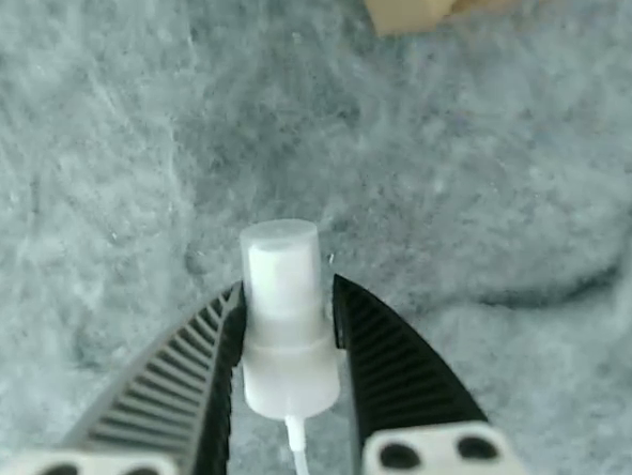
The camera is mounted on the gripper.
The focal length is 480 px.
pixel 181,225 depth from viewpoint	13.6 cm
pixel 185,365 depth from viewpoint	9.6 cm
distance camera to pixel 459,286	14.0 cm
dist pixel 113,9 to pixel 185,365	8.5 cm
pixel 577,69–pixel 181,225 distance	11.0 cm
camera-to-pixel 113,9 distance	11.6 cm
